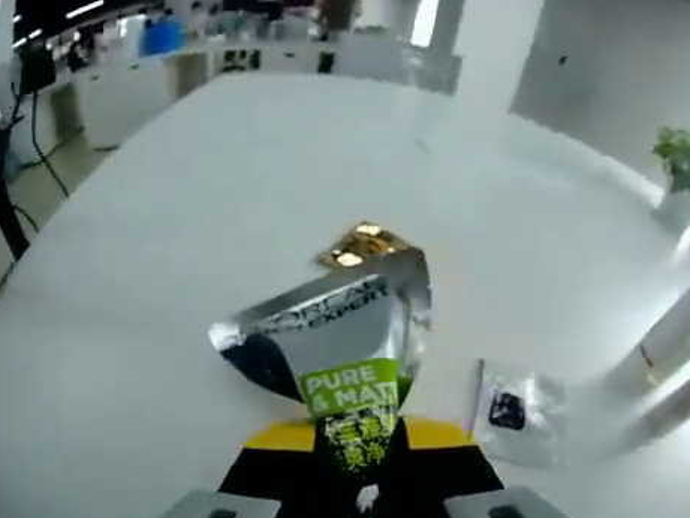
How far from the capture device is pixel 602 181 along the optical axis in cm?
57.9

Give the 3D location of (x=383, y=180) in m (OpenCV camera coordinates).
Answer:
(0.041, -0.083, 0.326)

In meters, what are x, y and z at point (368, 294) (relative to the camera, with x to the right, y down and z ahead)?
(0.011, 0.016, 0.140)

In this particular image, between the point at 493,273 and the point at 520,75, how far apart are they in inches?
111.99

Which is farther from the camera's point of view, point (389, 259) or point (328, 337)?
point (389, 259)

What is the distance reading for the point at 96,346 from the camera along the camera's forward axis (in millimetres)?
142

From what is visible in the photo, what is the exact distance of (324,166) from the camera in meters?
0.332

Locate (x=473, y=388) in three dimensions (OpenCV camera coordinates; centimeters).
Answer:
(7.3, 7.2, 15.9)

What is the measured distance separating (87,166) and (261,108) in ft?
7.125

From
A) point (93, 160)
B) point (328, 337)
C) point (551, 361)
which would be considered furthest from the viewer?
point (93, 160)

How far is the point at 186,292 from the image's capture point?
0.184 m

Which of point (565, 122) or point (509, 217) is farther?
point (565, 122)

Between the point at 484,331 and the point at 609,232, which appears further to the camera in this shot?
the point at 609,232

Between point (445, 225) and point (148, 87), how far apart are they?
7.814 ft

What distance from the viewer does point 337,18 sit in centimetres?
290.3

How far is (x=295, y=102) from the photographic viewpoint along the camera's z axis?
537 mm

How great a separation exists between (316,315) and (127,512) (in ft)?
0.442

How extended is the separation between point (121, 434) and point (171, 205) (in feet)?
0.655

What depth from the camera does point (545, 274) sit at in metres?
0.247

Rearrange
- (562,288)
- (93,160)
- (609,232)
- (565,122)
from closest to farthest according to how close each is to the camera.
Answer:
(562,288)
(609,232)
(93,160)
(565,122)

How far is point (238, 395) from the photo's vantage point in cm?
14.0

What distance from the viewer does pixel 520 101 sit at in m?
2.468

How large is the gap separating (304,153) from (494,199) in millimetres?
228
